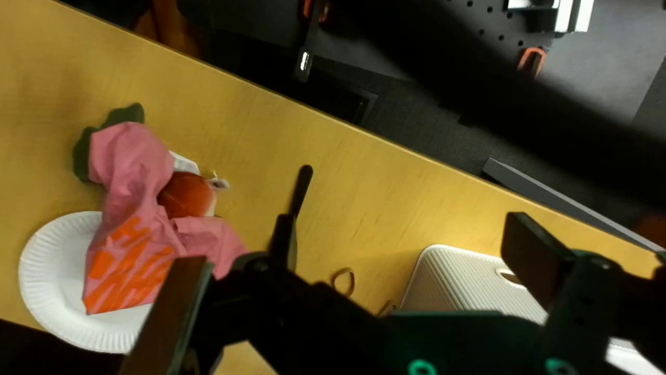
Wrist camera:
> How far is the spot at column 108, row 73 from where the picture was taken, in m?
The spot at column 108, row 73 sits about 0.462 metres away.
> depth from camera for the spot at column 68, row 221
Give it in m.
Maybe 0.507 metres.
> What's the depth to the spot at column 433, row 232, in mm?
Close to 542 millimetres.
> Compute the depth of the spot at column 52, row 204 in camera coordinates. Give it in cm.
Approximately 50.8 centimetres.
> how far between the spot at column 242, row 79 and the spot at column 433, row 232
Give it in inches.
Looks like 13.0 inches.
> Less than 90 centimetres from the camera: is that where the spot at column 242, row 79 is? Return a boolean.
true
